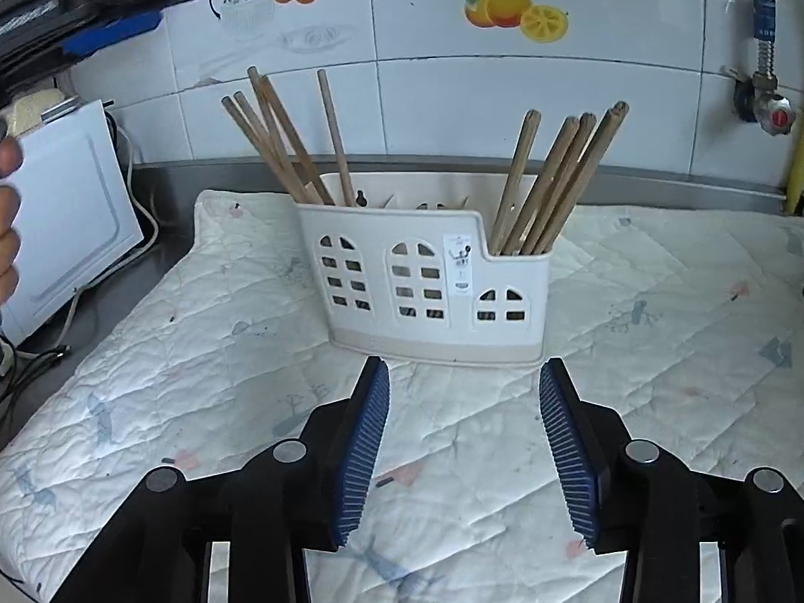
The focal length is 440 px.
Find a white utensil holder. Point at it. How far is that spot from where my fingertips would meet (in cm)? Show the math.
Where the fingertips would meet: at (463, 380), depth: about 12.9 cm
White utensil holder: at (408, 277), depth: about 32.6 cm
Ahead = object depth - fingertip depth = 32.6 - 12.9 = 19.7 cm
Right of the fingertips: about -4.0 cm
Down from the fingertips: about -2.3 cm
Straight-line distance = sqrt(ahead^2 + right^2 + down^2) = sqrt(19.7^2 + (-4.0)^2 + (-2.3)^2) = 20.2 cm
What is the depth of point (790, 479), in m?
0.221
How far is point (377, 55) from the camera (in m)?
0.432
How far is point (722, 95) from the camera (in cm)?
35.7
